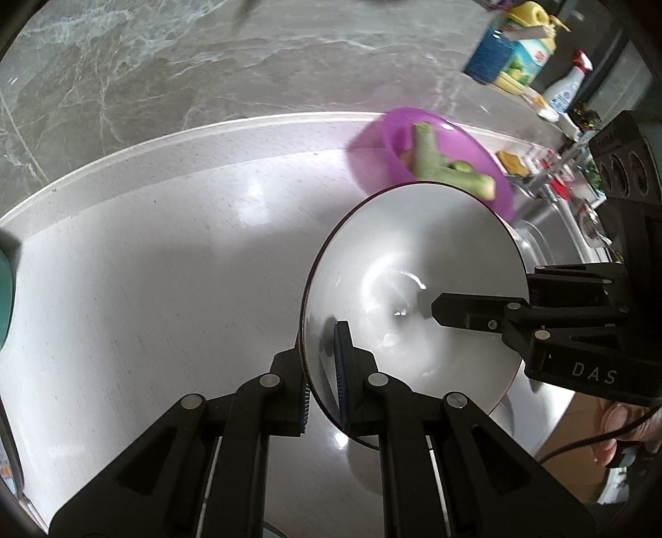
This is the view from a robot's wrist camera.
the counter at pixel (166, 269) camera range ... 252 mm.
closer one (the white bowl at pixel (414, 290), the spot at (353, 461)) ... The white bowl at pixel (414, 290).
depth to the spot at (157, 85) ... 161 mm.
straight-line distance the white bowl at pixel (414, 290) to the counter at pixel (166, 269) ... 257 mm.
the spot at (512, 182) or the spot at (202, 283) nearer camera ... The spot at (202, 283).
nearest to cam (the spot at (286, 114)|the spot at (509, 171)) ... The spot at (286, 114).
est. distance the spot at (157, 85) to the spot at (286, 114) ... 175 mm.
